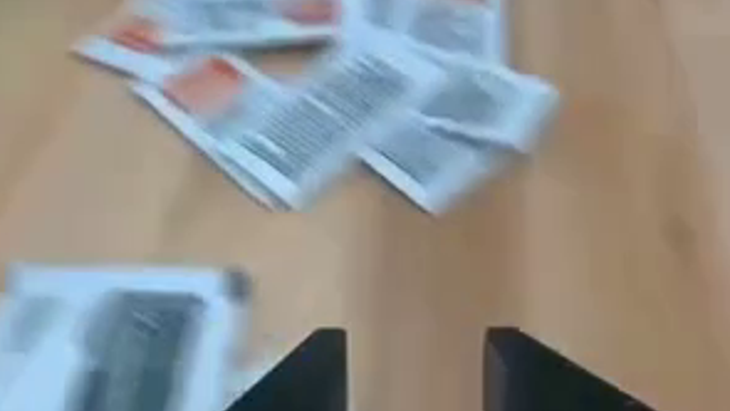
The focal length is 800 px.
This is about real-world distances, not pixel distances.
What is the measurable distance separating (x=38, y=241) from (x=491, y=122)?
0.117 meters

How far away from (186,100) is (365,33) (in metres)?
0.056

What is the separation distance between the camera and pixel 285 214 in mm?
195

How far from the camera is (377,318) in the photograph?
0.568ft

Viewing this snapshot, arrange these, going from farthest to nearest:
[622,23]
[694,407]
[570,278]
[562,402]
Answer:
[622,23] > [570,278] > [694,407] > [562,402]

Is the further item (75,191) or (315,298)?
(75,191)

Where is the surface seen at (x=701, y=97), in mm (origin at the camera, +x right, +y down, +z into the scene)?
(93, -30, 224)

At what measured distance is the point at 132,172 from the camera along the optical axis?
0.206 meters

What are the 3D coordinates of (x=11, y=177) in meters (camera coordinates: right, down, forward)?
(-0.092, -0.007, 0.205)

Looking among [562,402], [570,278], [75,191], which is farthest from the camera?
[75,191]

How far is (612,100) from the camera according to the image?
22.4 cm

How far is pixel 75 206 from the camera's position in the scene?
0.197 m

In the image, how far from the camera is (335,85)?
221 millimetres

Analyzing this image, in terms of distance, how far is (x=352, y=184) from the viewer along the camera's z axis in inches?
7.94

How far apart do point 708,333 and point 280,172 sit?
0.105 metres

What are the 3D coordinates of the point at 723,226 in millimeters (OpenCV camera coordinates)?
(85, 5, 191)

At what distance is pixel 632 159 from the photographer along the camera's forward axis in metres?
0.207

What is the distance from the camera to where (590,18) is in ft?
0.826

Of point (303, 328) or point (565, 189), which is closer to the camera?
point (303, 328)

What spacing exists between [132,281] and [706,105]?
0.520 ft

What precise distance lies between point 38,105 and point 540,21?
0.152 meters

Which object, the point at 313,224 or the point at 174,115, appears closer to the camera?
the point at 313,224

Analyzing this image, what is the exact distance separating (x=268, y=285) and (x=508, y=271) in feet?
0.178
